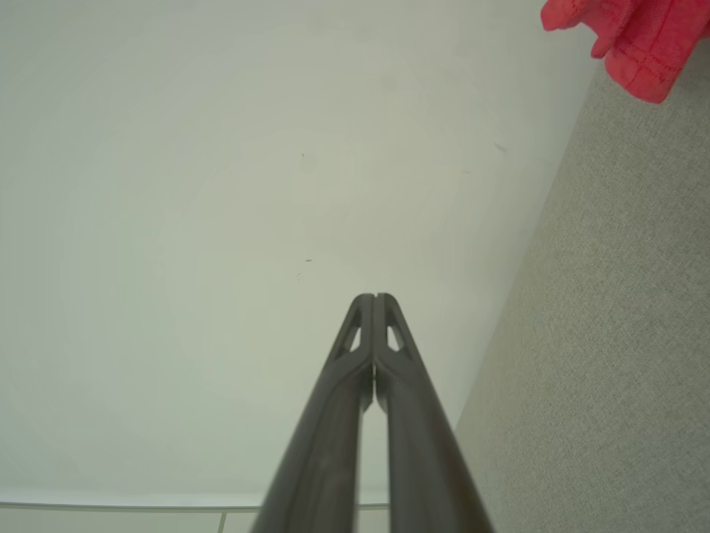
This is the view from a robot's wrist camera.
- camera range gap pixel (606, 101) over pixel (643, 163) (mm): 46
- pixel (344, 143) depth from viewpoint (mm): 430
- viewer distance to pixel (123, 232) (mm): 518
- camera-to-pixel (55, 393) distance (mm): 727
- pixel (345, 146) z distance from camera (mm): 432
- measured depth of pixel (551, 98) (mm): 379
